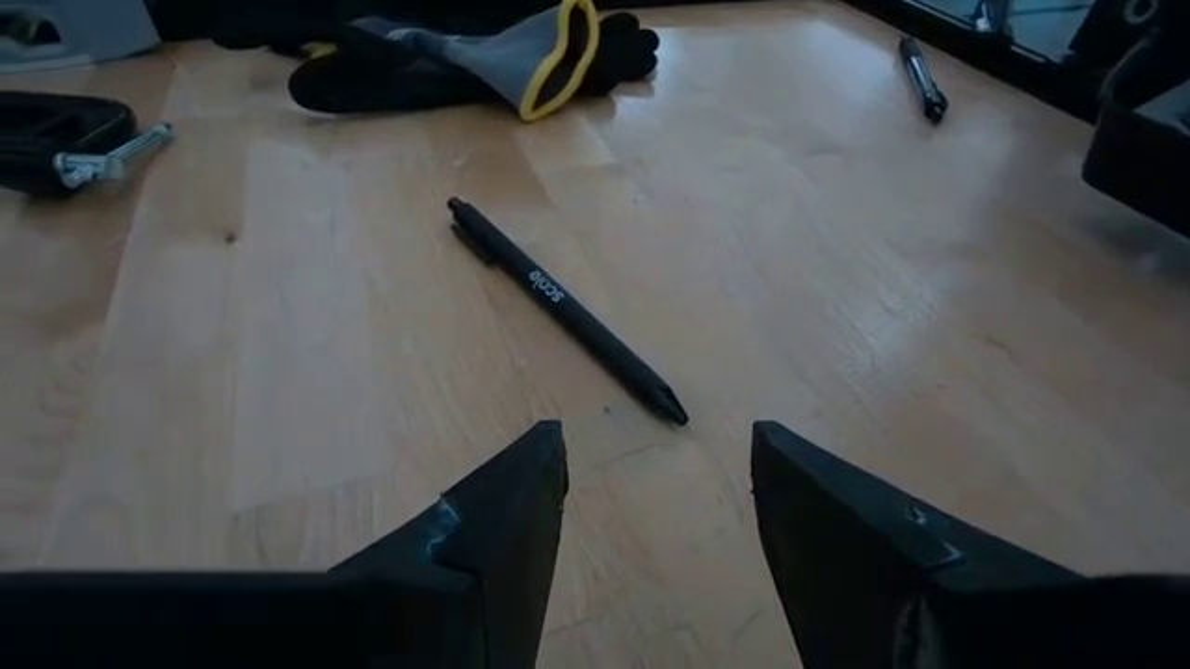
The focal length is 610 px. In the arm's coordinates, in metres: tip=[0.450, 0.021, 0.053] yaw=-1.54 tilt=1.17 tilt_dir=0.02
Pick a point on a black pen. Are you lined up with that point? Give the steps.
Black pen: at (566, 311)
Going straight down, the gripper lands at: (638, 585)
Error right in the image ~ -0.021 m
Error up in the image ~ 0.095 m
Image right, in the arm's axes = (cos(yaw), sin(yaw)) = (cos(-1.54), sin(-1.54)) = (0.031, -1.000)
Image up, in the arm's axes = (-sin(yaw), cos(yaw)) = (1.000, 0.031)
Move = error right * image right + error up * image up = -0.021 * (0.031, -1.000) + 0.095 * (1.000, 0.031) = (0.094, 0.024) m
Target = tip + move = (0.450, 0.021) + (0.094, 0.024) = (0.544, 0.045) m
Distance to move = sqrt(0.094**2 + 0.024**2) = 0.097 m
Lined up (within 0.02 m)? 0.097 >= 0.02, so no
